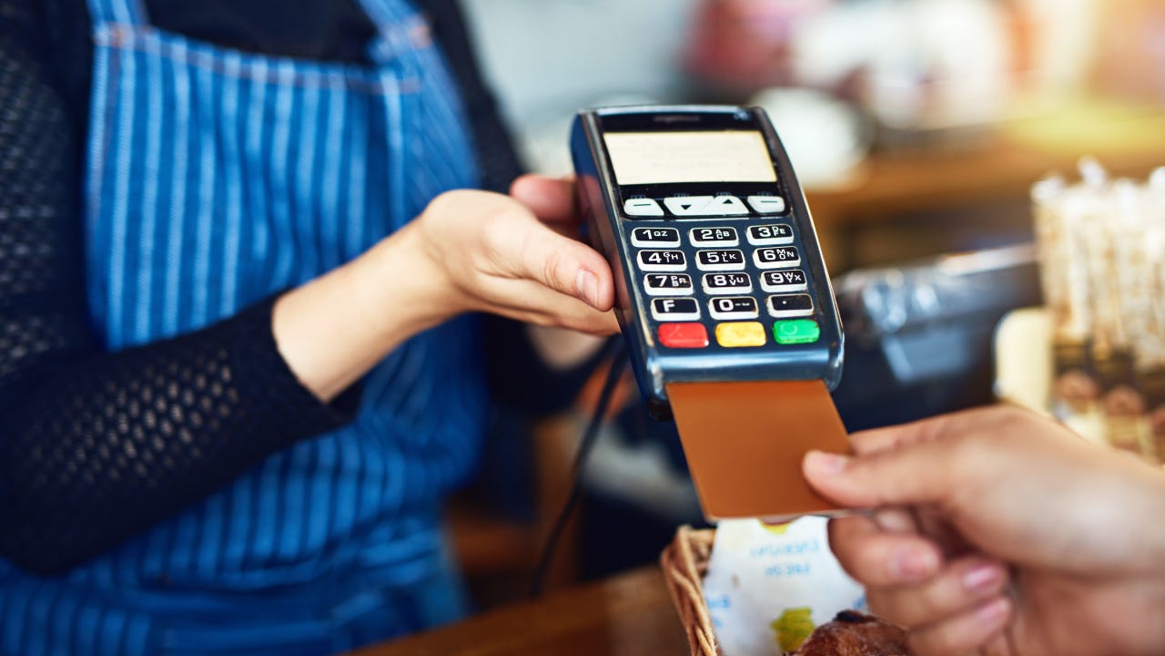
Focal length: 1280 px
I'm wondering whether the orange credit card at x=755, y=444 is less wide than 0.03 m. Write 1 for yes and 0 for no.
0
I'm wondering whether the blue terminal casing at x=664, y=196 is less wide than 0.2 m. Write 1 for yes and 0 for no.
1
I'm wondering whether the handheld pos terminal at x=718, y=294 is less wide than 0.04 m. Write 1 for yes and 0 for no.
0
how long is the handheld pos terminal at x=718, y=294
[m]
0.171 m.
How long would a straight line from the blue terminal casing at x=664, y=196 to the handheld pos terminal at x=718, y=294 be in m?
0.057 m.
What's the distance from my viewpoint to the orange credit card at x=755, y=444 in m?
0.455 m.
